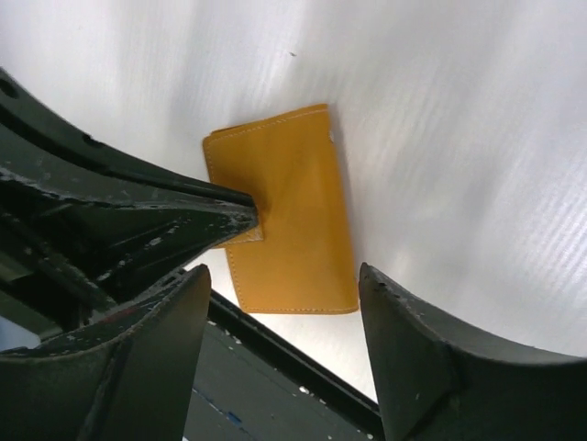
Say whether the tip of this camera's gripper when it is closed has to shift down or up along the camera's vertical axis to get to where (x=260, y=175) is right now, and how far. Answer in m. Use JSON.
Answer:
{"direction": "up", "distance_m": 0.045}

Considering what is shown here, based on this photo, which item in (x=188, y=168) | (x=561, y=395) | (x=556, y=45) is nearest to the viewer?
(x=561, y=395)

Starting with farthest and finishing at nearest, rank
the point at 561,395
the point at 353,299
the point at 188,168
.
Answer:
the point at 188,168, the point at 353,299, the point at 561,395

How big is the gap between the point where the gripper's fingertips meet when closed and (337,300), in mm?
50

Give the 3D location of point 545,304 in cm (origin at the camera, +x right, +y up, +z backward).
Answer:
(10.7, -3.4, -15.1)

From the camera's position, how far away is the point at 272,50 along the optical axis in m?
0.19

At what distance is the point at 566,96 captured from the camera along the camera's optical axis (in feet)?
0.44

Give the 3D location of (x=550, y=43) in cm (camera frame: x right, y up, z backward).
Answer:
(9.6, 6.7, -13.2)

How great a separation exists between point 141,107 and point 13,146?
0.14 metres

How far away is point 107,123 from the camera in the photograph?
263 millimetres

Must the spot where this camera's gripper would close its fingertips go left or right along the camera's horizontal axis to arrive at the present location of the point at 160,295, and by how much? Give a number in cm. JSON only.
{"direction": "left", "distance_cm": 3.6}

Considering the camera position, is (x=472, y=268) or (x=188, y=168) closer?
(x=472, y=268)

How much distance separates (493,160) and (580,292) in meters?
0.06

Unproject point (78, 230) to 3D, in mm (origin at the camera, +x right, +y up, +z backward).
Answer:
(-89, -3, -148)

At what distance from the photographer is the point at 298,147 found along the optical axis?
17.6 centimetres

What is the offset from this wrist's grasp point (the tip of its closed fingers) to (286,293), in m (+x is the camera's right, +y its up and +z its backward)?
(0.000, -0.019, -0.051)

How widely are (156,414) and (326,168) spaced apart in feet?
0.41

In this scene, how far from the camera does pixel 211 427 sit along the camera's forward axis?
0.27 metres

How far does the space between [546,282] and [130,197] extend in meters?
0.17

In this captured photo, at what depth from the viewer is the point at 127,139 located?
0.839 feet

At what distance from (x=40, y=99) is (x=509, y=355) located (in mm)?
366

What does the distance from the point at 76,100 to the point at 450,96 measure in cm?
26.8

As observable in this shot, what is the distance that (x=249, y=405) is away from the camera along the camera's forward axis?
24.9 centimetres

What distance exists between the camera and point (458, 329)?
0.274ft

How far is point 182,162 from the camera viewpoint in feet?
0.77

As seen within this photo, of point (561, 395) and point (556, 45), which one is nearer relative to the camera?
point (561, 395)

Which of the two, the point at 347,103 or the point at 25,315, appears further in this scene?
the point at 347,103
